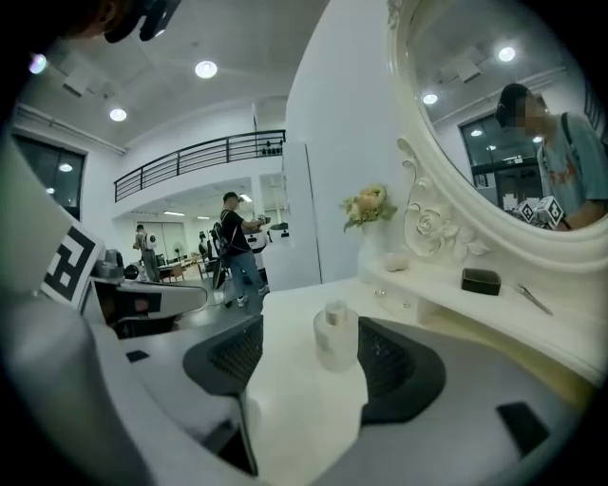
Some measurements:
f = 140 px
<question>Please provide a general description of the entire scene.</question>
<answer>A gripper with dark pads is positioned over a white dressing table that has an ornate oval mirror, and a small bottle stands between its jaws. A vase of flowers and a small dark box are also on the table. Behind it is a bright, white-walled room with ceiling lights, a railed upper level and people standing in the background.</answer>
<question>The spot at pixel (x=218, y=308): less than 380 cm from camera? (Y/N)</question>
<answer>Y</answer>
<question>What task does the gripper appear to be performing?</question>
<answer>The gripper appears to be grasping or releasing a small translucent bottle on the white tabletop.</answer>
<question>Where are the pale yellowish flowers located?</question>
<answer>The flowers are in a white vase next to the ornate mirror.</answer>
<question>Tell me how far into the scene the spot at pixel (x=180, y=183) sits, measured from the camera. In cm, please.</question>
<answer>286.3</answer>
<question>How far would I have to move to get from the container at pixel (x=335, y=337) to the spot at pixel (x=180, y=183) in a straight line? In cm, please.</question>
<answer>461.0</answer>
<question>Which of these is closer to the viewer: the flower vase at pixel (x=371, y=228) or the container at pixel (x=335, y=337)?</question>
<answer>container</answer>
